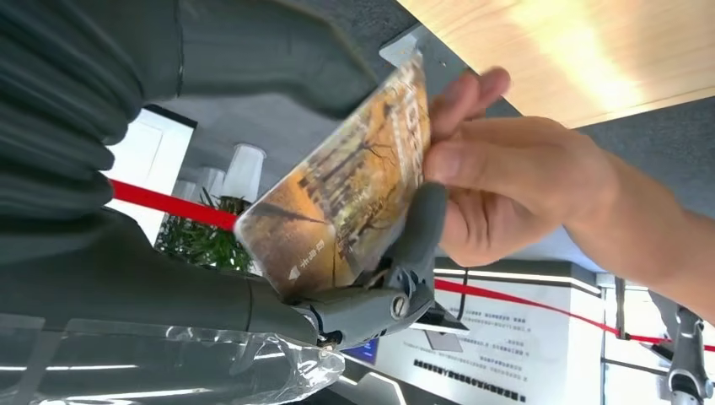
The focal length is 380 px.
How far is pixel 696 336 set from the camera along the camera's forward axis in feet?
4.55

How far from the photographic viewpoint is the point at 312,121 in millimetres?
2518

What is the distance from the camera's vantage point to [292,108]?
7.911ft

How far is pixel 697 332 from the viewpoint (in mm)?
1392

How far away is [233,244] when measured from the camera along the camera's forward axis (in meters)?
3.00
